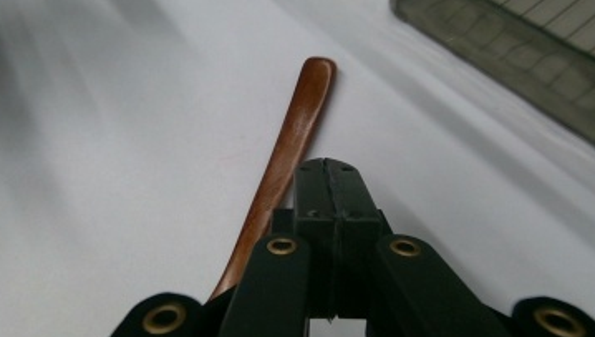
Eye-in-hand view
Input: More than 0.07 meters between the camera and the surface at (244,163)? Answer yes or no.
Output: Yes.
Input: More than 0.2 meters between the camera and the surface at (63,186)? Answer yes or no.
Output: No.
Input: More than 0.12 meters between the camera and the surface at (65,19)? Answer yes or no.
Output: Yes.
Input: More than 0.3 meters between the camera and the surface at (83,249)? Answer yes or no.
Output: No.
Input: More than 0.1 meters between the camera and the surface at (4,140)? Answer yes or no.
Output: Yes.
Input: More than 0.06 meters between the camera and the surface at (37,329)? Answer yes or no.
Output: Yes.
